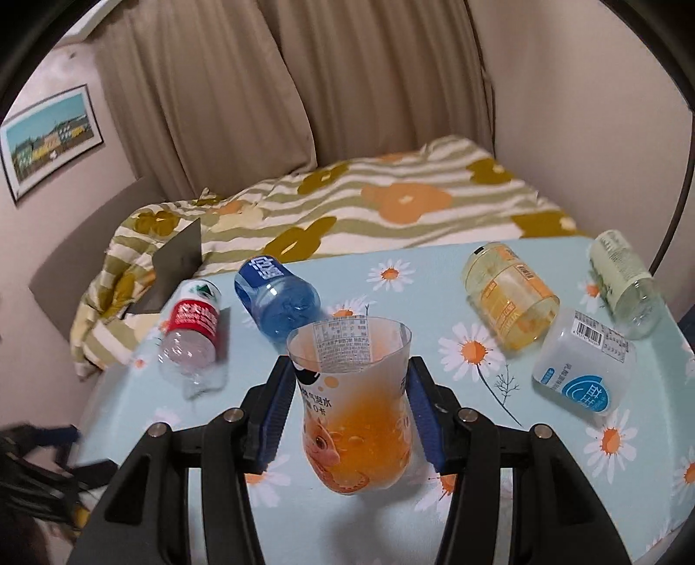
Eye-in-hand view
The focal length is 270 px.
Ranking pixel 171,182 and pixel 153,114 by distance from the camera, which comes out farther? Answer in JSON. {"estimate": "pixel 171,182"}
Along the viewing direction, how far away is pixel 493,392 in millimeters? Answer in JSON. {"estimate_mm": 177}
Say the depth of pixel 474,141. In millimeters, please. Answer in JSON. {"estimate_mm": 1191}
Which one is closer to the lens, pixel 348,118 or pixel 322,382, in this image? Answer in JSON. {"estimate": "pixel 322,382"}
Camera-to-pixel 284,312 range in millimeters? Answer in JSON. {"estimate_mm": 240}
